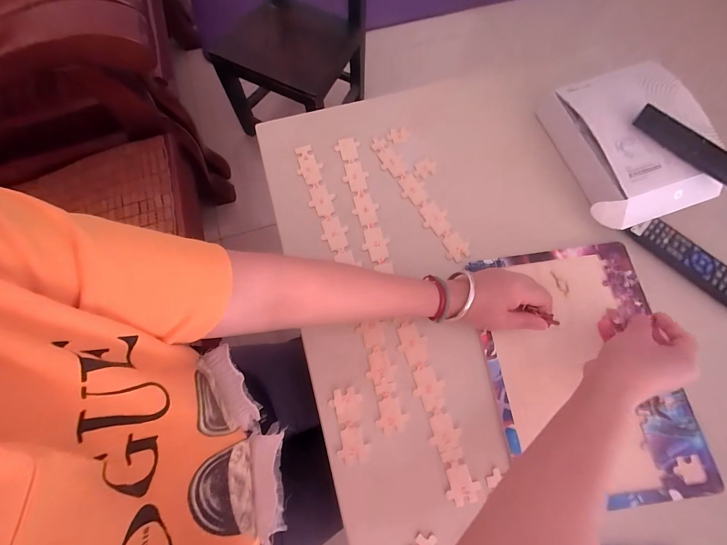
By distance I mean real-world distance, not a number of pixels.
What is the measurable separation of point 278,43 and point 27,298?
3.566 feet

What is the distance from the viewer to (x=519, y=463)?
10.85 inches

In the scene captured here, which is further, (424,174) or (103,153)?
(103,153)

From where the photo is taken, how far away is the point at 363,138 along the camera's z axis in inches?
18.56

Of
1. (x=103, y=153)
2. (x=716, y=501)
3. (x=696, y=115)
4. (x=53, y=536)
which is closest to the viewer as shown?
(x=53, y=536)

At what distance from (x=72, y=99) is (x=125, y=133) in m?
0.138

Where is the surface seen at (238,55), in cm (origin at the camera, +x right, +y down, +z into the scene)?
(-41.2, -71.9, 101.6)

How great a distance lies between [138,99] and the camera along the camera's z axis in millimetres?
611

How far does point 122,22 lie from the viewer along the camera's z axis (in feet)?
1.745

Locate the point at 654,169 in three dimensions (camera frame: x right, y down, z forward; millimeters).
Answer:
(371, -131, 393)

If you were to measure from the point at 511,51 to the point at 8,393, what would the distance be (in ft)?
6.803

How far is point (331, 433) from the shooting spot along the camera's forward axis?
35.6 centimetres

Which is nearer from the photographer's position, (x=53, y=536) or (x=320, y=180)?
(x=53, y=536)

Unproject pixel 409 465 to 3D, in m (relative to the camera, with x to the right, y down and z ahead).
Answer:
(0.052, 0.218, 0.348)

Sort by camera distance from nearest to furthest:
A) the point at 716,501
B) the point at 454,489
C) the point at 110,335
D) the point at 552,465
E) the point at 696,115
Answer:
the point at 110,335 → the point at 552,465 → the point at 454,489 → the point at 696,115 → the point at 716,501

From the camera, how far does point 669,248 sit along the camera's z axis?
401mm

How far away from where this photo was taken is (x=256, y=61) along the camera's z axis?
1009 millimetres

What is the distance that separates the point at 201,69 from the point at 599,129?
123.3 centimetres

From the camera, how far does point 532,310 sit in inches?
13.97

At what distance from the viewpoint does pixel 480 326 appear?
1.186 feet

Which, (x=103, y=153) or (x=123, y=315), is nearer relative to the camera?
(x=123, y=315)

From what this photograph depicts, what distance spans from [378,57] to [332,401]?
152.4 cm

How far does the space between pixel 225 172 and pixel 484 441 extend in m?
1.067
